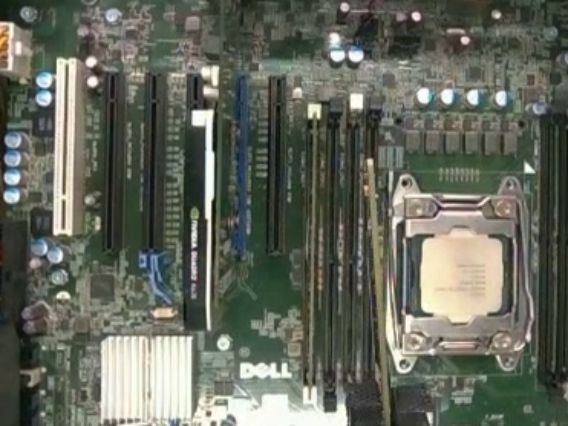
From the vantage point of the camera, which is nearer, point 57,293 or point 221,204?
point 221,204

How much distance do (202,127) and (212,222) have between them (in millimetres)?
38

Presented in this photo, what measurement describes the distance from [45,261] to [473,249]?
0.215 meters

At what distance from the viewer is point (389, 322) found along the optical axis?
316 millimetres

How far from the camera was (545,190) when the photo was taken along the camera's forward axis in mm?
310

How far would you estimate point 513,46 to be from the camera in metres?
0.308

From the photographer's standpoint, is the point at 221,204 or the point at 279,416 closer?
the point at 221,204

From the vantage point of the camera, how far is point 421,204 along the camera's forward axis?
0.308 meters

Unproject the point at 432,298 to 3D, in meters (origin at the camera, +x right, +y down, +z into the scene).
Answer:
(0.076, 0.044, 0.308)

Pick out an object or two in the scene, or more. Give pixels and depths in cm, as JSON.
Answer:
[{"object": "processor socket", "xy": [461, 271], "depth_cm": 30.7}]

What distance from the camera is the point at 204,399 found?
320mm

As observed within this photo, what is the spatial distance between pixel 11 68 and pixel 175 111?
0.250 feet

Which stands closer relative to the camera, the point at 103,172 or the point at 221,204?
the point at 221,204

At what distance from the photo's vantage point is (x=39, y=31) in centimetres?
31.4

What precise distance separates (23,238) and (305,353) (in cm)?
15.1

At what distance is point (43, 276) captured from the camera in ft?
1.047

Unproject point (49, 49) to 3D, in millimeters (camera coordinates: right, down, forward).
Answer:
(-117, -82, 314)

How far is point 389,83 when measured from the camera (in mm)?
310
